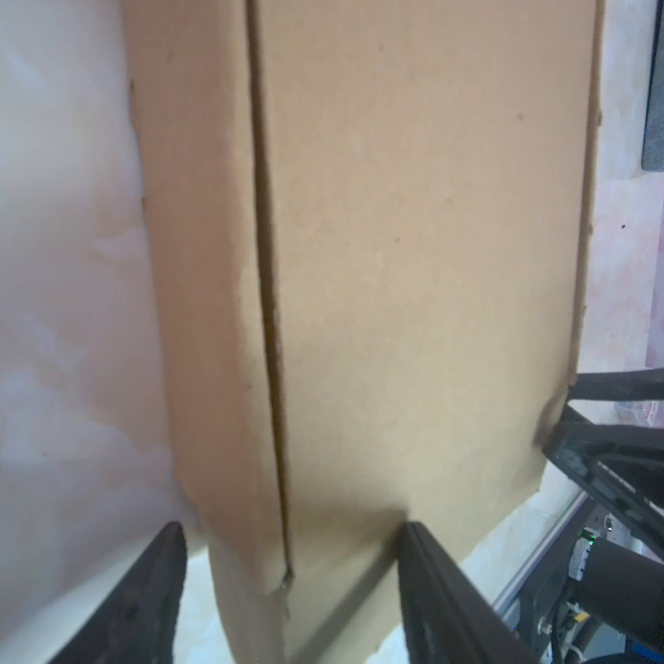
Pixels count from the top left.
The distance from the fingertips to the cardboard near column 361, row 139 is 3.5 in.
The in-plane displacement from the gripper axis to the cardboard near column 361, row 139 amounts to 0.6 in to the right and 3.4 in up.
